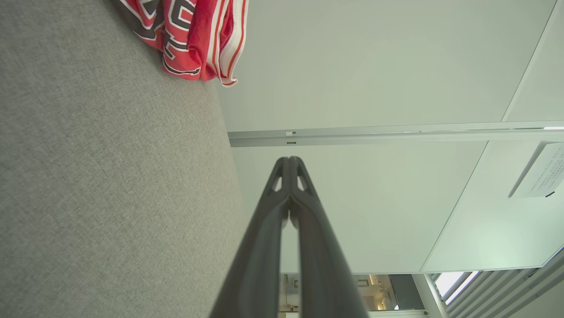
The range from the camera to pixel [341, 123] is 76.1cm.
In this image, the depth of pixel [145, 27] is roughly 17.2cm.
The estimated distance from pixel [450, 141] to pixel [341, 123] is 40.9cm.
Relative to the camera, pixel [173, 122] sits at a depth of 24.8cm.
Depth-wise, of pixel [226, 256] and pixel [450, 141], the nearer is pixel [226, 256].
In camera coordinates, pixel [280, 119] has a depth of 76.4cm.
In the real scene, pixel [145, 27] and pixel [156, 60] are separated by 5.2cm, point to point.
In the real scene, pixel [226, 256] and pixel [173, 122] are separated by 27.3cm, point to point.
